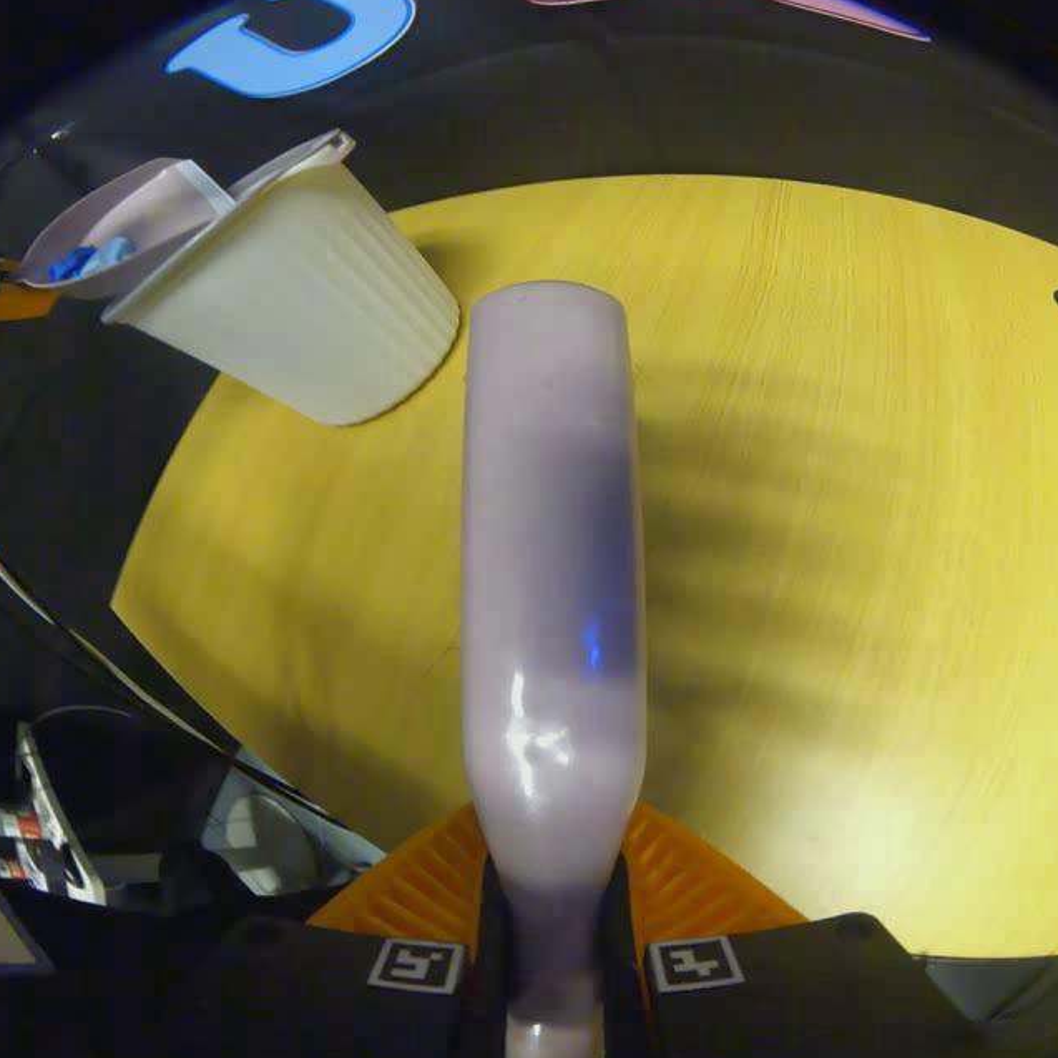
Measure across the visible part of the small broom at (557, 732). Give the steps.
Physical size: about 3.3 cm
Edge pixels: (464, 732), (643, 732)
Apparent size = 643 - 464 = 179 px
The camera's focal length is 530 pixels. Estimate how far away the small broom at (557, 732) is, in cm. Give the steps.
Distance from the camera = focal length * physical size / apparent size = 530 * 3.3 / 179 = 9.8 cm
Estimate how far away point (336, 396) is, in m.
0.308
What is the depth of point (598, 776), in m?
0.090
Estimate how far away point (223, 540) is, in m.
0.389
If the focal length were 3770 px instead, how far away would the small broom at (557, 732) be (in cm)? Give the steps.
Distance from the camera = focal length * physical size / apparent size = 3770 * 3.3 / 179 = 69.5 cm
